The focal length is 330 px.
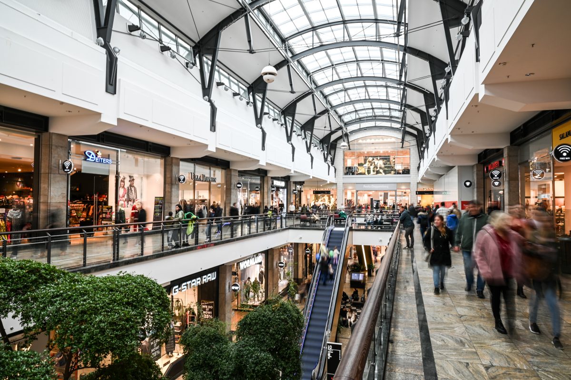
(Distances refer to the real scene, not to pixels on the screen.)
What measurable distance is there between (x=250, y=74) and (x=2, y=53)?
1397cm

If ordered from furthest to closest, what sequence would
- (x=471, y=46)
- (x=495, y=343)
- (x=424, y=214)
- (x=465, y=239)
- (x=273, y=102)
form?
(x=273, y=102), (x=424, y=214), (x=471, y=46), (x=465, y=239), (x=495, y=343)

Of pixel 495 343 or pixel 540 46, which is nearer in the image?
pixel 495 343

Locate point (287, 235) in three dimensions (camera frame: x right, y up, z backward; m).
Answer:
(0.10, -2.75, -20.14)

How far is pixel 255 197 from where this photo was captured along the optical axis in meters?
24.6

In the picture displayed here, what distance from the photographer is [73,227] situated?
6.96 meters

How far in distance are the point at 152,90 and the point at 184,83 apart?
2.97 m

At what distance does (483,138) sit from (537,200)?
8.82ft

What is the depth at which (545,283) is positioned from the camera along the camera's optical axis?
11.7ft

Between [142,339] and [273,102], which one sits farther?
[273,102]

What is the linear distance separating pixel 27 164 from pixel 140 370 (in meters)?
7.99

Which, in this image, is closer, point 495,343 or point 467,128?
point 495,343

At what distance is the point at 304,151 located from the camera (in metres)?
30.4

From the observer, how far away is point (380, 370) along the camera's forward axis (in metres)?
2.50

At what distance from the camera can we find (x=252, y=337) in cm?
839

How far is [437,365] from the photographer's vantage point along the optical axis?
9.55ft

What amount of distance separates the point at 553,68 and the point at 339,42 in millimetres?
14398

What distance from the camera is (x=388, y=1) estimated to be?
15625 millimetres

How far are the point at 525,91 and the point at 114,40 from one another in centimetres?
1165

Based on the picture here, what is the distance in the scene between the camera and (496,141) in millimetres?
10875

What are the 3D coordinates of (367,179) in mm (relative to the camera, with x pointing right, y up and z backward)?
(10178, 1335, -41500)

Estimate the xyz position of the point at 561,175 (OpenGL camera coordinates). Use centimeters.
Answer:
(661, 36, -797)

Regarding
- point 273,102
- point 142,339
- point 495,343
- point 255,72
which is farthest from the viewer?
point 273,102
